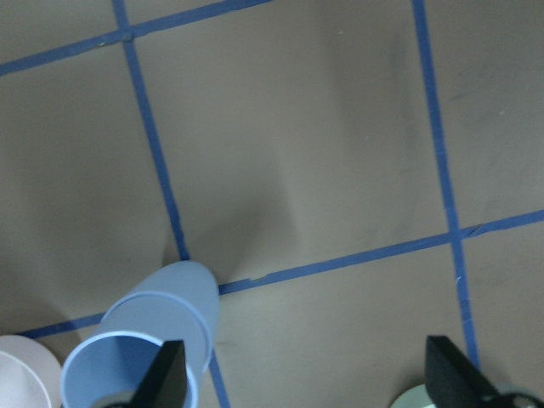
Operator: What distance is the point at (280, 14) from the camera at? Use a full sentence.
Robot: From the viewpoint of this photo, the point at (280, 14) is 33 centimeters away.
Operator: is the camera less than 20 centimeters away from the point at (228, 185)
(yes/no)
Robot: No.
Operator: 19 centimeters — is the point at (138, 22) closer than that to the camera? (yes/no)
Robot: No.
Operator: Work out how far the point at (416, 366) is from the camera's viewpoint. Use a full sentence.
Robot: From where the picture was taken, the point at (416, 366) is about 38 centimeters away.
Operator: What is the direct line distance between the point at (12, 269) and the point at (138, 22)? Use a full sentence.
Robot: A string stretched from the point at (12, 269) to the point at (138, 22) would measure 26 centimeters.
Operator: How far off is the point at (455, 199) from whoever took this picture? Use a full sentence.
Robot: In this image, the depth of the point at (455, 199) is roughly 35 centimeters.
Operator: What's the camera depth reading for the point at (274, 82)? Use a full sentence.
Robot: The point at (274, 82) is at a depth of 34 centimeters.
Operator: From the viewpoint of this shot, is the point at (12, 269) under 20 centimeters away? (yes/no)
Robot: No.
